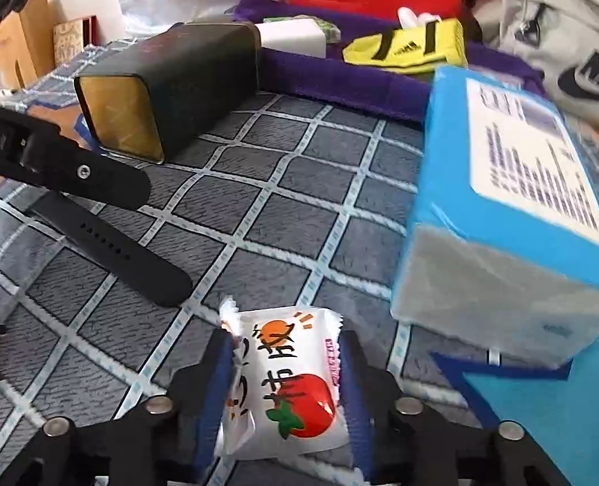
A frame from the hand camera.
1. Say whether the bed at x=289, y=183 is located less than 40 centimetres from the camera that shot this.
Yes
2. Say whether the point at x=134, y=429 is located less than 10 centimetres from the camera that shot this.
Yes
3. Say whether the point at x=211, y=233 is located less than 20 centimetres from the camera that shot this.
Yes
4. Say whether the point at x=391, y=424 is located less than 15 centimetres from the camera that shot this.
Yes
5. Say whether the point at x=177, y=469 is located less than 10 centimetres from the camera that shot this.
Yes
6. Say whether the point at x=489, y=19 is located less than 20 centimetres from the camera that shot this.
No
